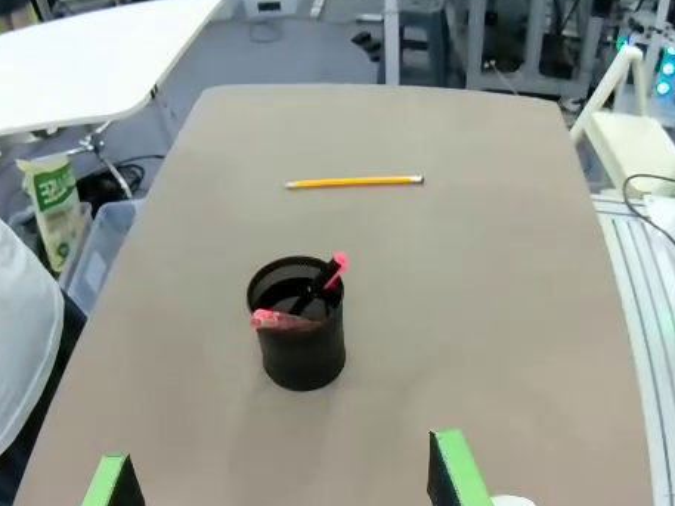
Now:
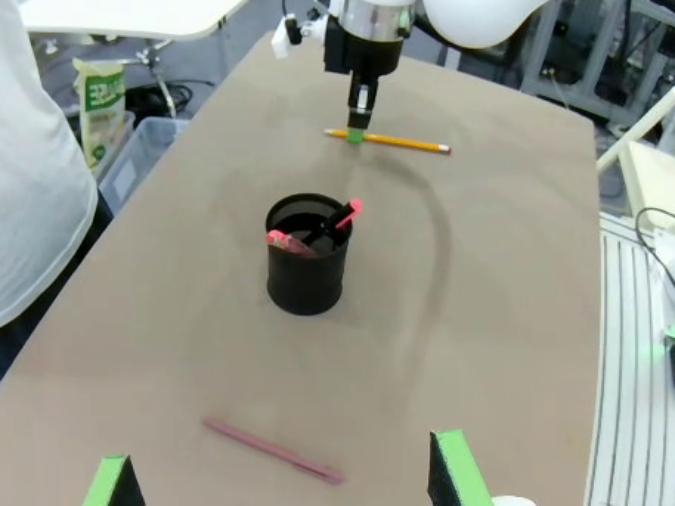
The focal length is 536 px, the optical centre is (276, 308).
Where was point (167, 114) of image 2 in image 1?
[123, 196]
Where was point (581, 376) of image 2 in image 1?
[619, 378]
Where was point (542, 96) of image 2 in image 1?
[490, 89]
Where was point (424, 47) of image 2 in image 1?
[362, 70]
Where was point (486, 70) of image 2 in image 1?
[428, 77]
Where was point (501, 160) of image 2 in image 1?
[476, 168]
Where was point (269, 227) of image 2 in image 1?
[253, 306]
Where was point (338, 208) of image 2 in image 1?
[323, 267]
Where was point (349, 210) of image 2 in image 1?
[335, 266]
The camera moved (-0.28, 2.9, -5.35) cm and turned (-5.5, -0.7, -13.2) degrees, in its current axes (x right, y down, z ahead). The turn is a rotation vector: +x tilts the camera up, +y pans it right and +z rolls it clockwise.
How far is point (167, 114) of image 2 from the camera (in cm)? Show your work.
In image 1: (123, 196)
Lens distortion: too large to triangulate
Depth ≈ 211.0 cm
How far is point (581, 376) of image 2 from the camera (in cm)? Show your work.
In image 1: (619, 378)
Lens distortion: too large to triangulate
Depth ≈ 52.1 cm
